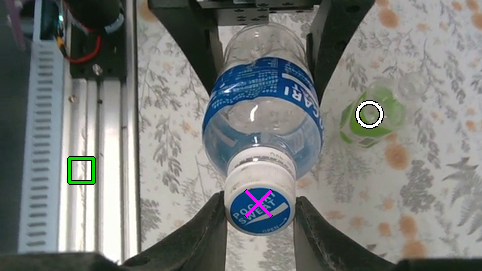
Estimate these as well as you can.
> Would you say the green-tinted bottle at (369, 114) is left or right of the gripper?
right
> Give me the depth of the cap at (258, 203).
about 5.1 inches
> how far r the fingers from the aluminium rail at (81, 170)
about 13.7 inches
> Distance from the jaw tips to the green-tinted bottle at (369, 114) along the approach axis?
about 8.7 inches
